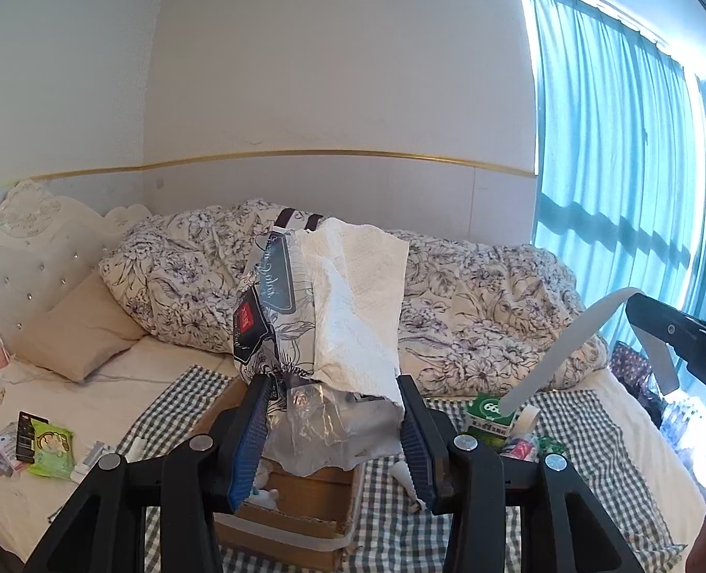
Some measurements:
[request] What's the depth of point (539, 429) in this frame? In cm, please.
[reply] 55.3 centimeters
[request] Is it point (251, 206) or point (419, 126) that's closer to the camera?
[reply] Point (251, 206)
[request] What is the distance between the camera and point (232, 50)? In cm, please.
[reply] 122.2 centimeters
